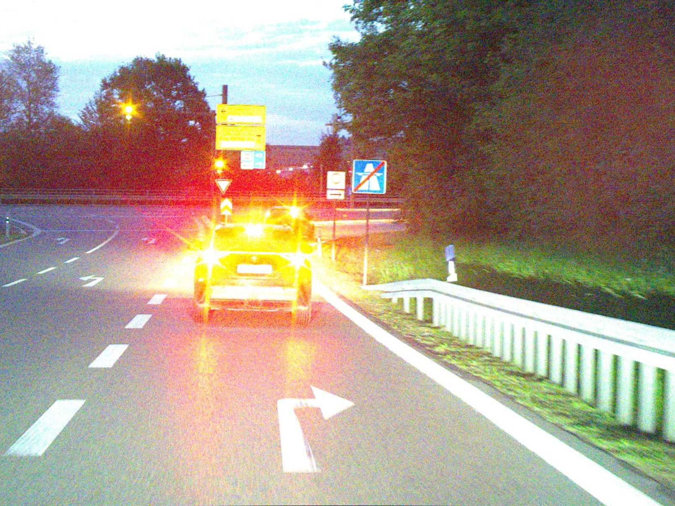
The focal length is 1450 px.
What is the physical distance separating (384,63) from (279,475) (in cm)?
3253

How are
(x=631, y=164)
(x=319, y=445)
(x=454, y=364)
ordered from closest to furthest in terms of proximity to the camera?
1. (x=319, y=445)
2. (x=454, y=364)
3. (x=631, y=164)

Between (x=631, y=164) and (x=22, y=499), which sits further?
(x=631, y=164)

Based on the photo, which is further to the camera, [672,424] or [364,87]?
[364,87]

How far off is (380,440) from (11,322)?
1309 cm

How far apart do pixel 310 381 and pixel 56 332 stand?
701 centimetres

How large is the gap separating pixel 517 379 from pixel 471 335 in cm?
603

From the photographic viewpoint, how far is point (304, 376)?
15.2 meters

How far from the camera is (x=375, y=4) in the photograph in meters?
42.9

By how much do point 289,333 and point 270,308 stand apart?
49 centimetres

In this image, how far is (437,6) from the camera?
3731 cm

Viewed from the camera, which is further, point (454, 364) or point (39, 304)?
point (39, 304)

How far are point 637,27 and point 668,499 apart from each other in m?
11.7

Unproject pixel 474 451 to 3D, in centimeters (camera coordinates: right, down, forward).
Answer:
(96, 139, 1017)

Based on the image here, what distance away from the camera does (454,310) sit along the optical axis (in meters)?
23.0

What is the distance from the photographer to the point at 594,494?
28.0 feet

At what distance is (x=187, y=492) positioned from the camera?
27.9 ft

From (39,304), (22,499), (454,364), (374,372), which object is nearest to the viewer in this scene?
(22,499)

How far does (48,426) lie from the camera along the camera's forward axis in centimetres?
1111

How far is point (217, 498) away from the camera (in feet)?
27.1

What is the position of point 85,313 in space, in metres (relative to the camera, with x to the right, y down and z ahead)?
(-4.31, 1.04, 24.65)

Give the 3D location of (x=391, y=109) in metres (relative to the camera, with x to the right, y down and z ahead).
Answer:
(1.55, -4.08, 41.39)

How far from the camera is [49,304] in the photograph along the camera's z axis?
2706 centimetres
